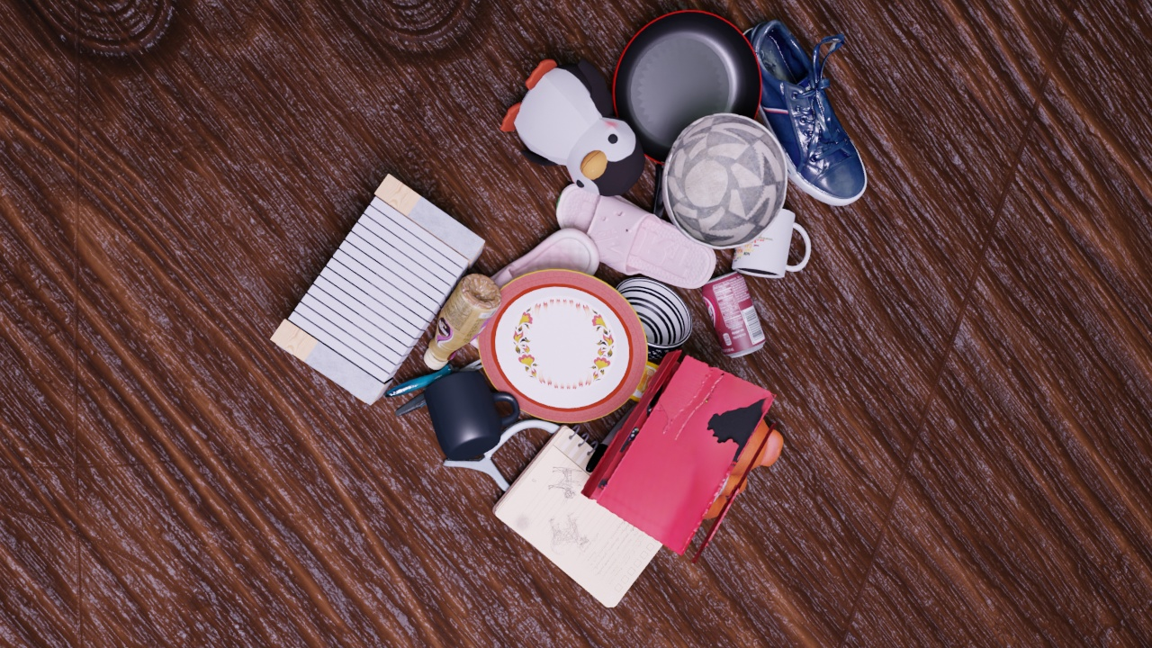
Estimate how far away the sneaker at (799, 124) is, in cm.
117.1
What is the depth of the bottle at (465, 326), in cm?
108.9
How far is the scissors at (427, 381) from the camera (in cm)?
113.0
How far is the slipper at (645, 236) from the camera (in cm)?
114.1
